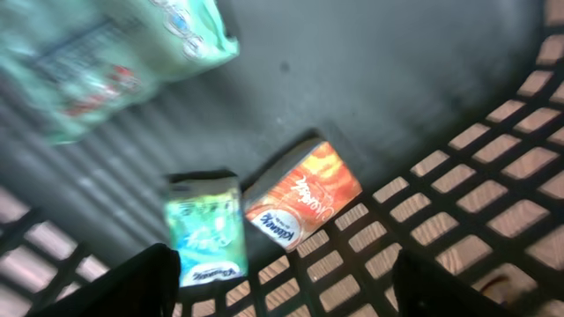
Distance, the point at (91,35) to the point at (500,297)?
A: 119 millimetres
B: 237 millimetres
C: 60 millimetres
B
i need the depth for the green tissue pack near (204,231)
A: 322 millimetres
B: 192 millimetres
B
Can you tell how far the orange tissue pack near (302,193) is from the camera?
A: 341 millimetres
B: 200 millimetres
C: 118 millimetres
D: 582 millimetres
B
